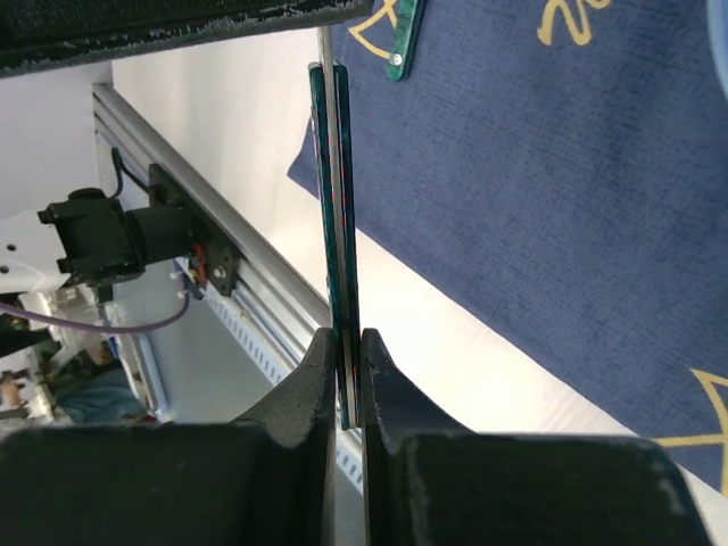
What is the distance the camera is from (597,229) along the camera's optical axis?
20.3 cm

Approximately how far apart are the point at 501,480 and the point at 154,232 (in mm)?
496

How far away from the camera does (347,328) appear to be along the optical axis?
0.419 ft

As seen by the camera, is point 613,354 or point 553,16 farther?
point 613,354

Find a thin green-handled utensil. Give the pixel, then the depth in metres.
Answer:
[338,228], 0.118 metres

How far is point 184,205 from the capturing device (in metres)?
0.499

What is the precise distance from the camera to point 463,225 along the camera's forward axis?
0.255 m

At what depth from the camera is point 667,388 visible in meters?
0.201

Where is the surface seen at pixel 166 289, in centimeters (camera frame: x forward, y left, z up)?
(64.9, 28.8, -1.9)

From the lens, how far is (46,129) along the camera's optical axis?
0.643 meters

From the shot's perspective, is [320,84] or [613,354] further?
[613,354]

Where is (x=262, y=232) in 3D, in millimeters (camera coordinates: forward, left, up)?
(422, 96, 42)

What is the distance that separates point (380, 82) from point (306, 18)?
198 mm

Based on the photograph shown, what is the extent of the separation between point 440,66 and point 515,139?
0.194ft

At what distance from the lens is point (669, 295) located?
0.190 metres

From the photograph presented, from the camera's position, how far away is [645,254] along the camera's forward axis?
192mm

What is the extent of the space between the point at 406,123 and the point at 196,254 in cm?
33.3

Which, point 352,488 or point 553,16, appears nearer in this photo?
point 352,488
